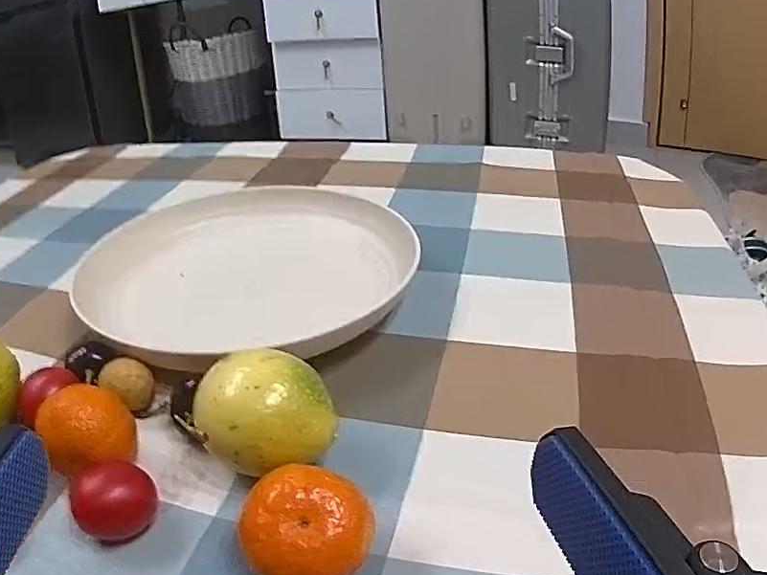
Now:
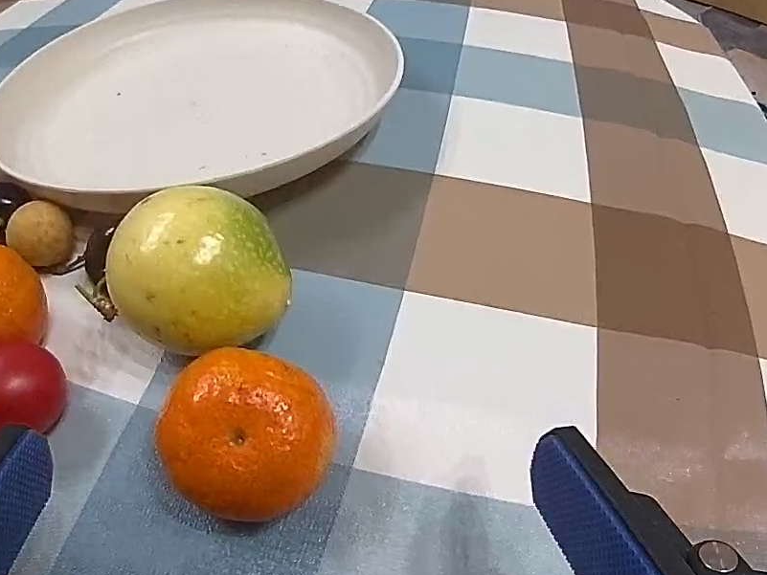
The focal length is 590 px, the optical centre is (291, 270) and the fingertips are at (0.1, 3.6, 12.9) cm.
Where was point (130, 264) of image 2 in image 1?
[217, 404]
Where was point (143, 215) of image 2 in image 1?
[224, 369]
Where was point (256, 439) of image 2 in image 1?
[317, 523]
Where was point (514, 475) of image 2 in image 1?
[520, 557]
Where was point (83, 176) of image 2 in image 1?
[161, 339]
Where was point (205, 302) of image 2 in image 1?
[276, 431]
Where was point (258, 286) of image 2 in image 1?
[314, 421]
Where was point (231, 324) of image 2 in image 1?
[295, 449]
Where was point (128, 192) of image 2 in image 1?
[201, 354]
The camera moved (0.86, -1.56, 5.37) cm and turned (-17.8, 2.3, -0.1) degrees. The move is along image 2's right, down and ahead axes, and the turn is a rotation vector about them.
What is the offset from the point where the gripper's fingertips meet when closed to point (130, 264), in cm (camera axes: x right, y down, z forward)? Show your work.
Same point in image 1: (217, 404)
Lens distortion: small
Corrected for the turn = (217, 404) rotated by (17.8, -2.3, 0.1) degrees = (194, 218)
Shift in x = 194 - 130 = 64 px
Pixels from centre = 194 - 291 = -97 px
Depth = (focal length × move right - pixels from centre × move ahead) / shift = (590 × 0.86 - (-97) × 5.37) / 64 = (507.4 - (-520.89)) / 64 = 1028.29 / 64 = 16.1 cm
Right of the camera = (x - centre x) × depth / focal length = (130 - 291) × 16.1 / 590 = -4.4 cm
Down from the camera = (y - centre y) × depth / focal length = (264 - 270) × 16.1 / 590 = -0.2 cm
Offset = (right, down, depth) - fingertips = (-4.4, -0.2, 16.1) - (0.1, 3.6, 12.9) = (-4.5, -3.8, 3.2) cm
Would the fingertips close on that exact spot? no
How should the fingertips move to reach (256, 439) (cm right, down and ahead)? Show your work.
Same point in image 1: (317, 523)
Lens distortion: too large to triangulate
Estimated depth ≈ 12.5 cm
Right of the camera = (x - centre x) × depth / focal length = (256 - 291) × 12.5 / 590 = -0.7 cm
Down from the camera = (y - centre y) × depth / focal length = (439 - 270) × 12.5 / 590 = 3.6 cm
Offset = (right, down, depth) - fingertips = (-0.7, 3.6, 12.5) - (0.1, 3.6, 12.9) = (-0.8, 0.0, -0.4) cm
Would the fingertips close on that exact spot? yes
